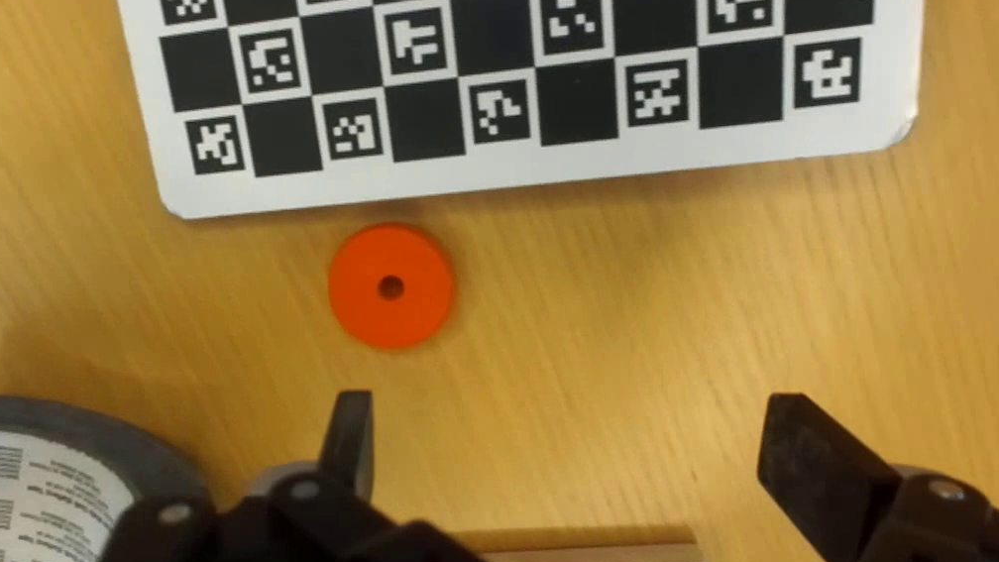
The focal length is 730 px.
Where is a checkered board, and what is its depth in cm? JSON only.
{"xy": [357, 78], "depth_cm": 19.4}
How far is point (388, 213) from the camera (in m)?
0.21
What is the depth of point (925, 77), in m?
0.19
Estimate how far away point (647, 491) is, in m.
0.23
